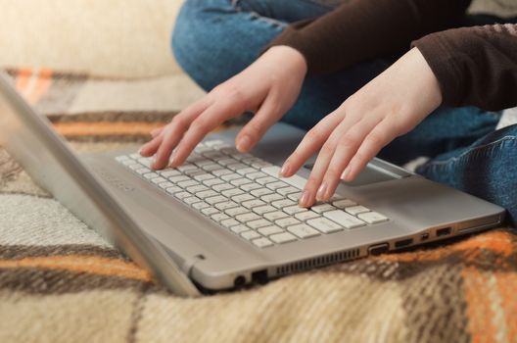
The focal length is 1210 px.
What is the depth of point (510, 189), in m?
1.117
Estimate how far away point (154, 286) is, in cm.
99.1
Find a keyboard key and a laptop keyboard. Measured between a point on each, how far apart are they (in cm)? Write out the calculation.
Keyboard key: pixel (289, 180), depth ≈ 114.8 cm
Laptop keyboard: pixel (251, 195), depth ≈ 111.2 cm
Difference across the image ≈ 3.8 cm
Depth difference = 114.8 − 111.2 = 3.6 cm
Distance = √(difference across the image² + depth difference²) = √(3.8² + 3.6²) = 5.2 cm
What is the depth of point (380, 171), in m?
1.187
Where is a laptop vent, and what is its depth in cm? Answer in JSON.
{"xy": [317, 262], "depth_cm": 99.0}
